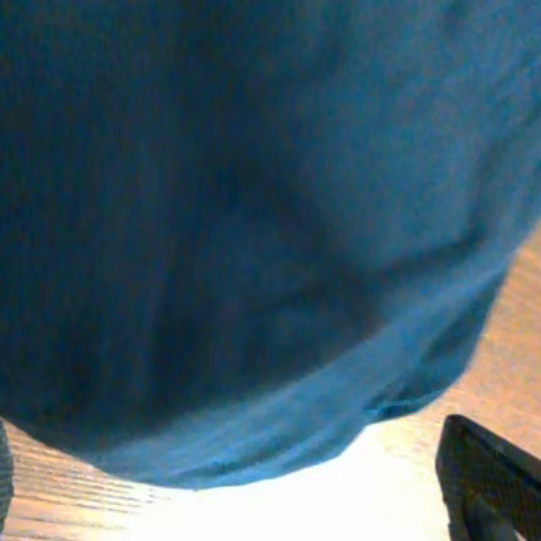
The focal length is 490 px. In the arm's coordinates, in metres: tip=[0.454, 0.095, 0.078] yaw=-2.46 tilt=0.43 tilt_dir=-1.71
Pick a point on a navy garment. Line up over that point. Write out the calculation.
Navy garment: pixel (169, 209)
Where the gripper would land: (148, 325)
Gap right in the picture ≈ 0.008 m
Gap up in the picture ≈ 0.042 m
Picture right, in the arm's axes = (cos(yaw), sin(yaw)) = (cos(-2.46), sin(-2.46)) = (-0.777, -0.630)
Picture up, in the arm's axes = (-sin(yaw), cos(yaw)) = (0.630, -0.777)
Move = gap right × picture right + gap up × picture up = 0.008 × (-0.777, -0.630) + 0.042 × (0.630, -0.777) = (0.020, -0.038) m
New position = tip + move = (0.454, 0.095) + (0.020, -0.038) = (0.474, 0.057) m
Distance to move = √(0.020² + (-0.038)²) = 0.043 m
Lined up before moving (within 0.02 m)? 0.043 ≥ 0.02, so no
